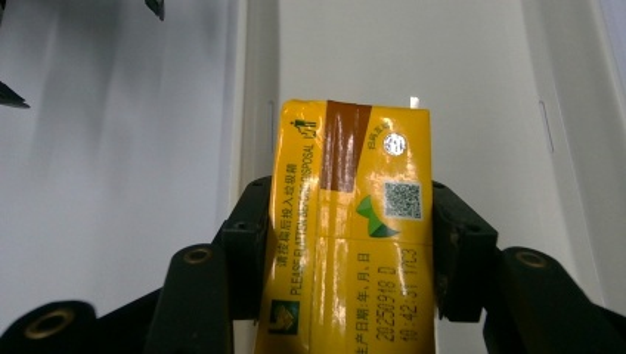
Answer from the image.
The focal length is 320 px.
Please report the distance between the lens and the spot at <375, 145>.
The camera is 0.087 m from the spot at <375, 145>.
So is the yellow drink carton at pixel <350, 221> further from the camera than 0.2 m, would you say?
Nope
Need depth of the spot at <542, 52> from the camera.
That's 0.207 m.
How far do you reckon the yellow drink carton at pixel <350, 221> is from the spot at <375, 145>?
The distance is about 0.022 m.
Compute the depth of the spot at <470, 117> in camera coordinates.
Maybe 0.199 m.
